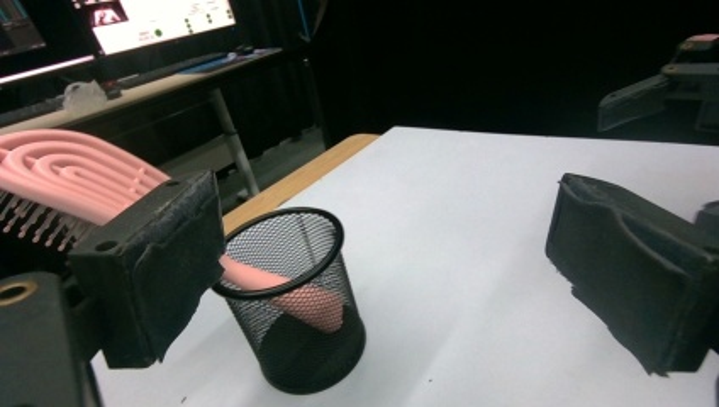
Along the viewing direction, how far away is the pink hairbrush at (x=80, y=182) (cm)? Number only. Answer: 17.2
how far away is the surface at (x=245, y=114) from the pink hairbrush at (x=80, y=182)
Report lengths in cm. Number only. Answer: 226.0
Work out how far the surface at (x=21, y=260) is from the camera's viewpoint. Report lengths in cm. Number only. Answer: 129.6
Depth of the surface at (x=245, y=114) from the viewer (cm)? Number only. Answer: 228.7
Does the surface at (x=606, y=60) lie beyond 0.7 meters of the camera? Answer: Yes
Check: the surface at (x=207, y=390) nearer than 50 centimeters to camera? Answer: Yes
